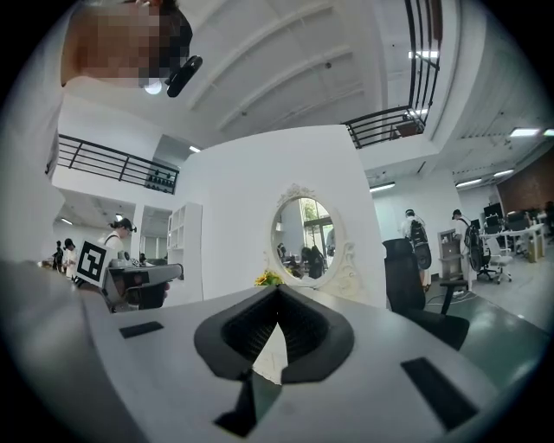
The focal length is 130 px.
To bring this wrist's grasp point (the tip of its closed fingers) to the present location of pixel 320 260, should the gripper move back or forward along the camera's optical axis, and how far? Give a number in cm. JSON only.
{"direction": "forward", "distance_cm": 68.7}

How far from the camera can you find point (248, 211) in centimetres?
119.8

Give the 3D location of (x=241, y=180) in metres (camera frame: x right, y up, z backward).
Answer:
(-0.385, 0.441, -1.348)

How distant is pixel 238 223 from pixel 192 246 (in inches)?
36.09

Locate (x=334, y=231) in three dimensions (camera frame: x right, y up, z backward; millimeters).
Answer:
(335, -60, -732)

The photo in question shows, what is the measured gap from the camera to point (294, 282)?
2.699 feet

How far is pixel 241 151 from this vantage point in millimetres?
1477

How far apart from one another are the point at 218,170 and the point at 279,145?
3.459 ft

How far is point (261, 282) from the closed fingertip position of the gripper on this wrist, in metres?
0.77

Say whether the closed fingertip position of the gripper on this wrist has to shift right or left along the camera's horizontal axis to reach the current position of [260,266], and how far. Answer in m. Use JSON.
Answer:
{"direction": "left", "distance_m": 0.136}

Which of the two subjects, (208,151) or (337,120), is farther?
(337,120)

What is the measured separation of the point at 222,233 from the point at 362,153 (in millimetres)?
2644

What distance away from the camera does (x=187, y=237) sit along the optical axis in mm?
1568

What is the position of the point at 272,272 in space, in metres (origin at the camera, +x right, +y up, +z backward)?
(-0.038, -0.358, -0.882)

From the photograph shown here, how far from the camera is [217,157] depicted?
183.7cm

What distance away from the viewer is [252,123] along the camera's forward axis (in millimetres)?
4300

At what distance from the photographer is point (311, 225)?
2.857ft

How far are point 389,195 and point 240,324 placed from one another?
3.80 metres

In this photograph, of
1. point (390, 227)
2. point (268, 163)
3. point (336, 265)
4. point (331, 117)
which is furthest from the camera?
point (331, 117)

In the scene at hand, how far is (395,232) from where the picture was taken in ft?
8.02

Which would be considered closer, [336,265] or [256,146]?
[336,265]

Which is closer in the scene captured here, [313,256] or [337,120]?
[313,256]

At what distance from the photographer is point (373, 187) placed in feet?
8.09

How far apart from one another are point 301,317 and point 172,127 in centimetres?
614.5

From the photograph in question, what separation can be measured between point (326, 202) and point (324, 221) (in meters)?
0.13

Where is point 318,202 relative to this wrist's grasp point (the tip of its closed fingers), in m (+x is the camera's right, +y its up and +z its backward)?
(0.268, 0.177, -0.711)

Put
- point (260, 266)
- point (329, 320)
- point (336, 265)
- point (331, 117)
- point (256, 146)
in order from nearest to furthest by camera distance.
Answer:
1. point (329, 320)
2. point (336, 265)
3. point (260, 266)
4. point (256, 146)
5. point (331, 117)
